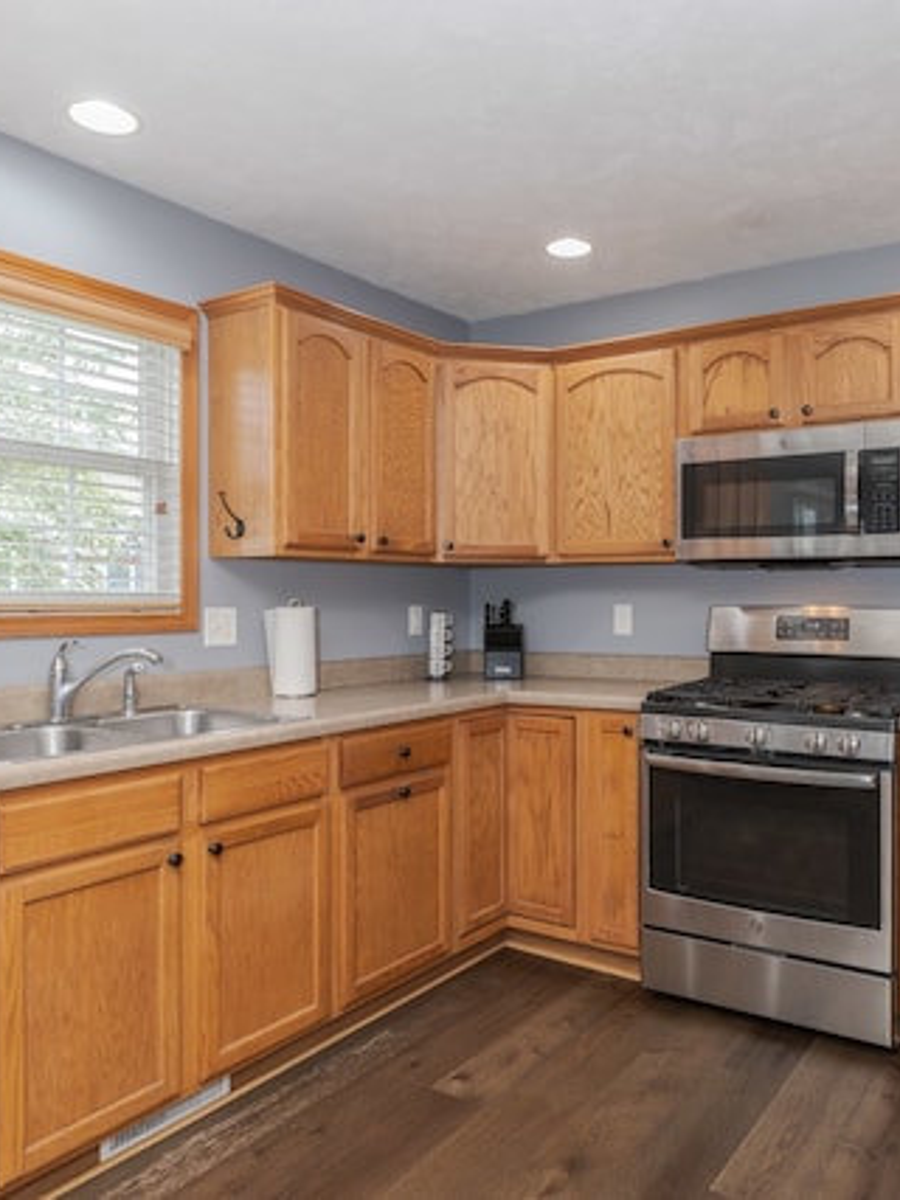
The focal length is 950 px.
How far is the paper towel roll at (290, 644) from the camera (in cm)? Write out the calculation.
Opposite edges: (290, 601), (293, 699)
Actual size ≈ 32.3 cm
Size in the image = √((293 - 290)² + (699 - 601)²) = 98 px
Depth = focal length × actual size / size in the image = 950 × 32.3 / 98 = 313.1 cm
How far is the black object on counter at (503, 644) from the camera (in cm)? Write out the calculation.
Opposite edges: (504, 598), (503, 680)
Actual size ≈ 33.6 cm
Size in the image = √((504 - 503)² + (680 - 598)²) = 82 px
Depth = focal length × actual size / size in the image = 950 × 33.6 / 82 = 389.3 cm
